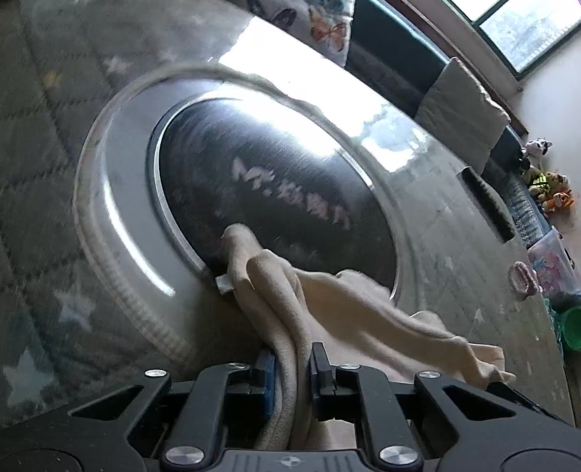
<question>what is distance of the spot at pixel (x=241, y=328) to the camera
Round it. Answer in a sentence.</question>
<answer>From where the picture was taken, the spot at pixel (x=241, y=328) is about 0.20 meters away.</answer>
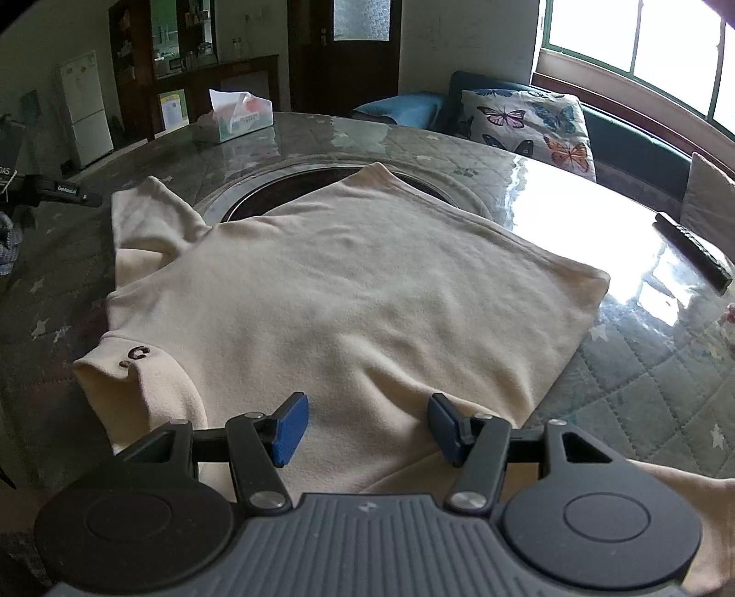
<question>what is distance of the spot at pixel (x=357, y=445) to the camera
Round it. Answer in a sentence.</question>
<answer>From where the picture was taken, the spot at pixel (x=357, y=445) is about 0.16 meters away.</answer>
